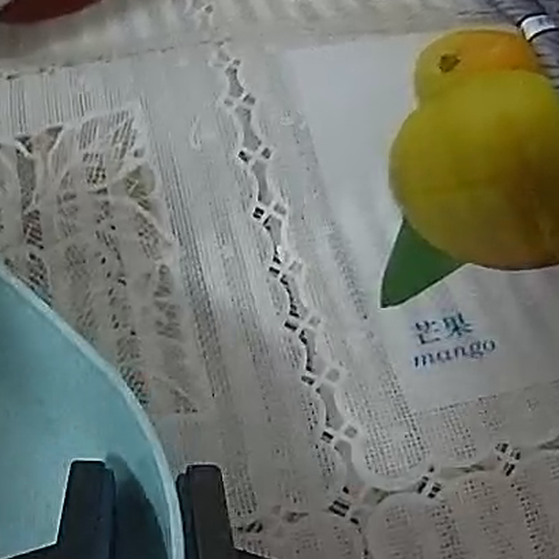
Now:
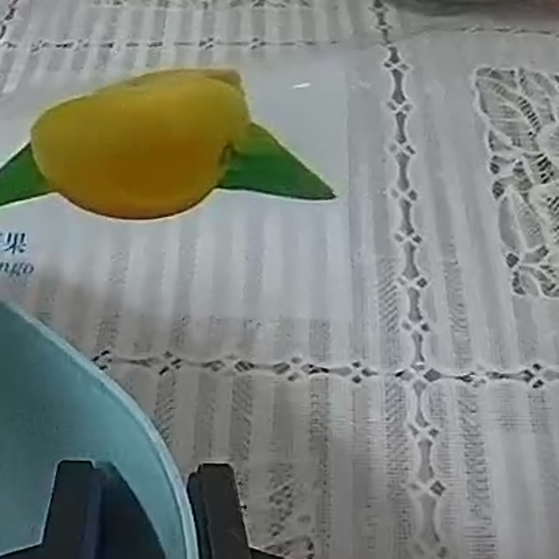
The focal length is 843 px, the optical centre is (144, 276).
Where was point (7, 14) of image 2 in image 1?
out of view
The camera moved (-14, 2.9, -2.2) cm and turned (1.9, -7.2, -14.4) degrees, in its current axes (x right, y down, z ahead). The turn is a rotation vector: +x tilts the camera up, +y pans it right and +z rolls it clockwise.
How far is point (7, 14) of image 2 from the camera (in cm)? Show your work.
Same point in image 1: out of view, so can't triangulate
Estimated depth ≈ 27.7 cm
